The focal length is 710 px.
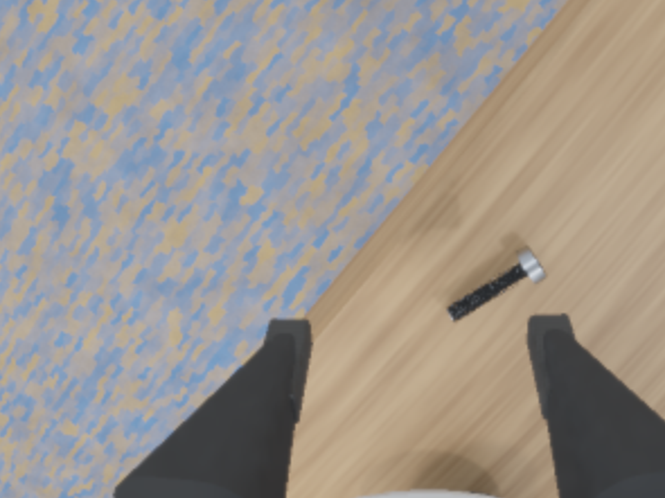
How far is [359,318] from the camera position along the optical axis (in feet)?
0.69

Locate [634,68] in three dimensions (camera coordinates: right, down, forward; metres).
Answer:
(0.085, -0.050, 0.183)

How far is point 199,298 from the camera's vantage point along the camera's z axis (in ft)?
3.98

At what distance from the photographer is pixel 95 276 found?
121.1 centimetres

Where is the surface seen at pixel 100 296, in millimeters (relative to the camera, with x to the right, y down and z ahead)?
(-414, 90, 1223)

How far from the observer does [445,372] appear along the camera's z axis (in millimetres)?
216

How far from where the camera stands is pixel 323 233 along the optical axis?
3.812 ft

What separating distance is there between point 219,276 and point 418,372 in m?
1.00

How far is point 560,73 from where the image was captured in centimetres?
18.5

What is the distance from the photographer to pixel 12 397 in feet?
4.29

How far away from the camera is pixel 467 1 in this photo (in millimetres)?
1029

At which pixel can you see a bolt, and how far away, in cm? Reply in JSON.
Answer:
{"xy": [499, 285], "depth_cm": 19.8}
